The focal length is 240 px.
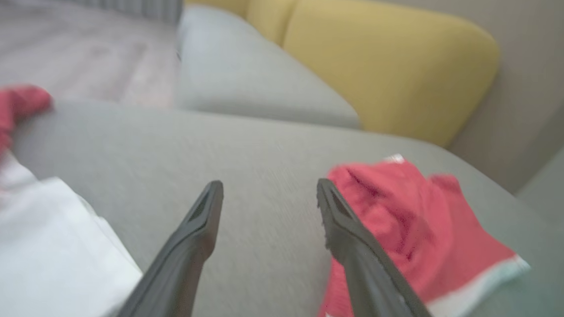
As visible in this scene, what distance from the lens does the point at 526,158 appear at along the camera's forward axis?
2.521ft

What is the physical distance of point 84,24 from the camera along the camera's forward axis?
205.0 cm

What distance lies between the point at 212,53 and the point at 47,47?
4.471 ft

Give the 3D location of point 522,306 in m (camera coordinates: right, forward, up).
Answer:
(0.275, 0.268, -0.169)

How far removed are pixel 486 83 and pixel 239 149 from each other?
848 millimetres

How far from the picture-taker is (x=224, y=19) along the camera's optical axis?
184.2 centimetres

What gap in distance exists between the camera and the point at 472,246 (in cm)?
30.2

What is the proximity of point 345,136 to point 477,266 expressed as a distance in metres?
0.307

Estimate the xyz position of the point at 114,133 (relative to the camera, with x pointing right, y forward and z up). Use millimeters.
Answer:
(-214, 296, 33)

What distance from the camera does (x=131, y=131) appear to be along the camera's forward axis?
1.013 ft

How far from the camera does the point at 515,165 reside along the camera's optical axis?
0.777 meters

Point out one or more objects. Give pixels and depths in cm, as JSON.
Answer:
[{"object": "shorts", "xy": [412, 225], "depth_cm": 22.7}]

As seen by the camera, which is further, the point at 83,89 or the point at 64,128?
the point at 83,89

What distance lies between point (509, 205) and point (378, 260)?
1.983ft

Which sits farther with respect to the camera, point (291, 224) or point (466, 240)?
point (466, 240)

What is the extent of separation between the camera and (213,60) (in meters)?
0.800

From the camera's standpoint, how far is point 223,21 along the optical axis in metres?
1.716
